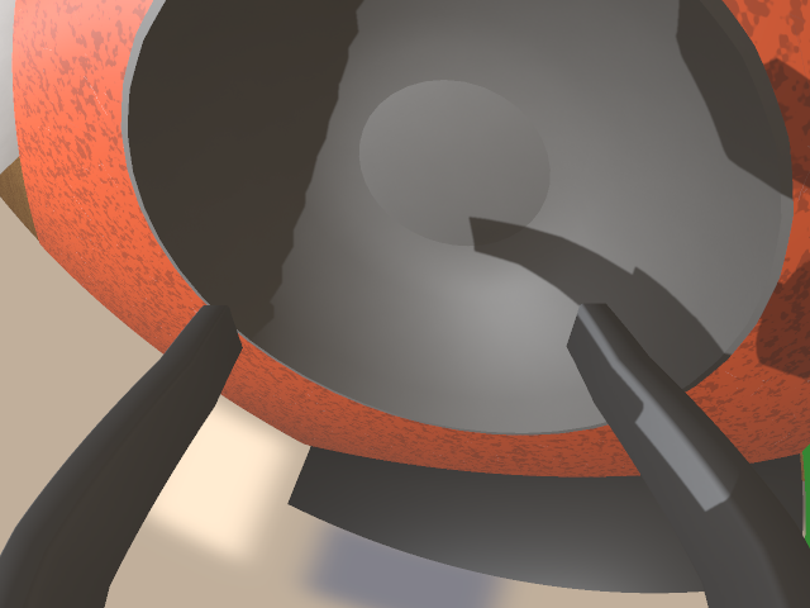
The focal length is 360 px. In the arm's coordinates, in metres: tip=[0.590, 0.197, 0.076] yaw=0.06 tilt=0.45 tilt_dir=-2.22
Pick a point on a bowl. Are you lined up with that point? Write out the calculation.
Bowl: pixel (462, 189)
Spot straight below the gripper: (459, 174)
Gap right in the picture ≈ 0.002 m
Gap up in the picture ≈ -0.007 m
Picture right, in the arm's axes = (cos(yaw), sin(yaw)) = (cos(0.06), sin(0.06)) = (0.998, 0.060)
Picture up, in the arm's axes = (-sin(yaw), cos(yaw)) = (-0.060, 0.998)
Move = gap right · picture right + gap up · picture up = 0.002 · (0.998, 0.060) + (-0.007) · (-0.060, 0.998) = (0.002, -0.007) m
New position = tip + move = (0.590, 0.197) + (0.002, -0.007) = (0.592, 0.190) m
Length of the move = √(0.002² + (-0.007)²) = 0.007 m
Lined up (within 0.02 m)? 0.007 < 0.02, so yes
